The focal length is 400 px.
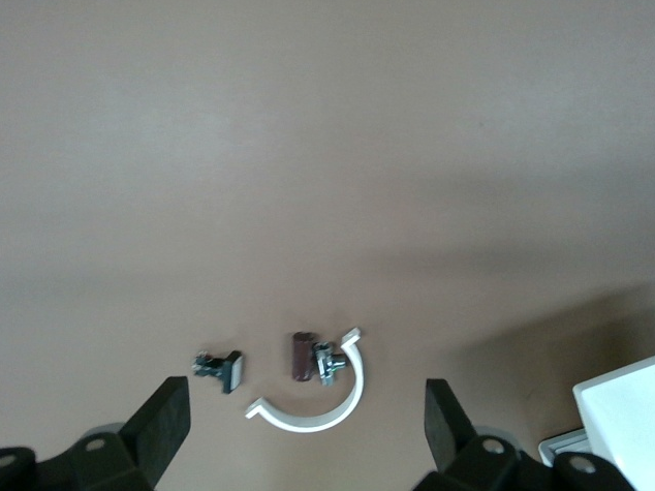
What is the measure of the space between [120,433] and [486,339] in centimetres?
52.1

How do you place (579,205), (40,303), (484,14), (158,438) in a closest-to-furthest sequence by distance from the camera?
(158,438) < (484,14) < (579,205) < (40,303)

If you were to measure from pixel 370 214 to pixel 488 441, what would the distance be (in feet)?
1.38

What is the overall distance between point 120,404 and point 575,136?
71.8cm

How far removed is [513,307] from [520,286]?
0.03 meters

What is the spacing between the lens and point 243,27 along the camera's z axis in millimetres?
470

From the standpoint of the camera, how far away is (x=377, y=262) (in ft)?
1.73

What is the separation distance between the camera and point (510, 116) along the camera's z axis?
0.48 metres

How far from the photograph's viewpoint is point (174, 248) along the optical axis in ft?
1.74

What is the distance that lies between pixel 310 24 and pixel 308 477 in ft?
2.05

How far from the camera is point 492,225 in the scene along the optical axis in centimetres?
51.3

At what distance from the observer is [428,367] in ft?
1.83

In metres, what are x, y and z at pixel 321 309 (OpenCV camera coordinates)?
(-0.008, 0.087, 0.544)

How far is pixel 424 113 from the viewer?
0.48 m

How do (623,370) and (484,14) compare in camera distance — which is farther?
(484,14)

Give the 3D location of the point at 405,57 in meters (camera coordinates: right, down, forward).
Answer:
(0.092, -0.222, 0.472)

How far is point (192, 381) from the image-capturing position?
57.3cm

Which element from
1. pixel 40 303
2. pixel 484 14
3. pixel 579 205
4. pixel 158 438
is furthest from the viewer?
pixel 40 303

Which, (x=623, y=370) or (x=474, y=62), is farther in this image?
(x=474, y=62)

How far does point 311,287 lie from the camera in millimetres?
537

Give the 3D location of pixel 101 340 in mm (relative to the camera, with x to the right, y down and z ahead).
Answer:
(-318, 134, 562)

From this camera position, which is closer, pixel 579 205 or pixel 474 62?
pixel 474 62

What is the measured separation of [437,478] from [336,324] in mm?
466
